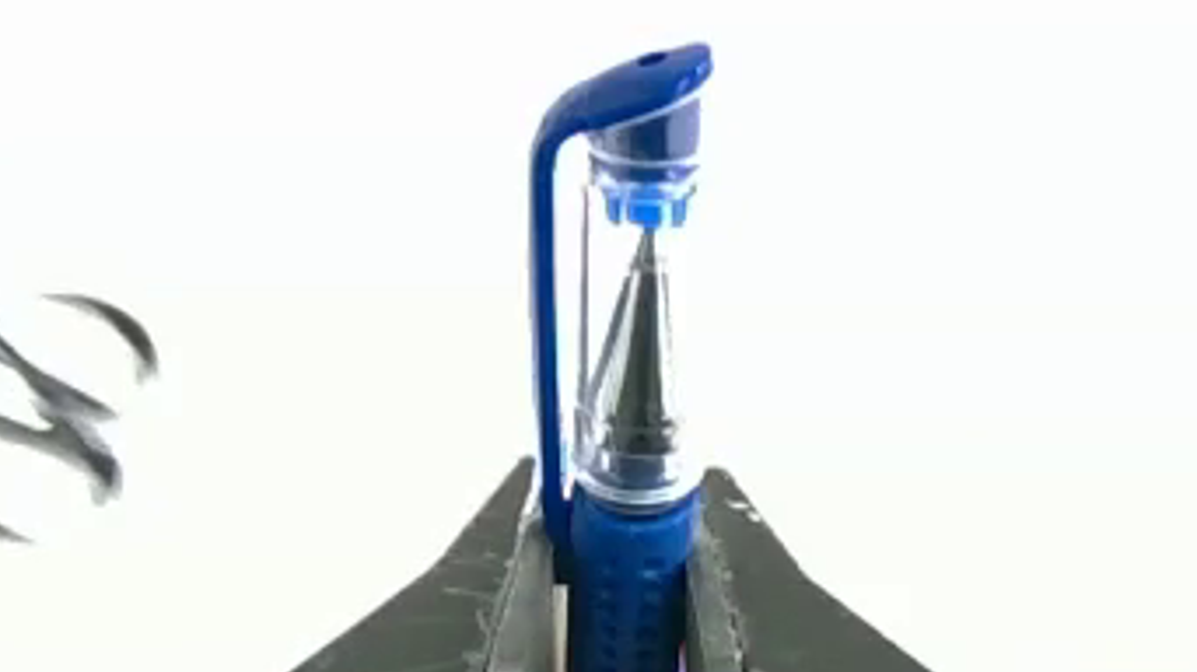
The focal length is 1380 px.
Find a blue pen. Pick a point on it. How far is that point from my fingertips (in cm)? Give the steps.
Where the fingertips would meet: at (618, 492), depth ≈ 14.9 cm
Blue pen: at (624, 498), depth ≈ 11.5 cm
Forward = object depth - fingertip depth = 11.5 - 14.9 = -3.4 cm
Right of the fingertips ≈ 0.0 cm
Down from the fingertips ≈ -0.4 cm
Straight-line distance = √(forward² + right² + down²) = √((-3.4)² + 0.0² + (-0.4)²) = 3.4 cm
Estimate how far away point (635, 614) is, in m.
0.117
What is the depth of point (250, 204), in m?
0.382
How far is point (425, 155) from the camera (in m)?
0.426
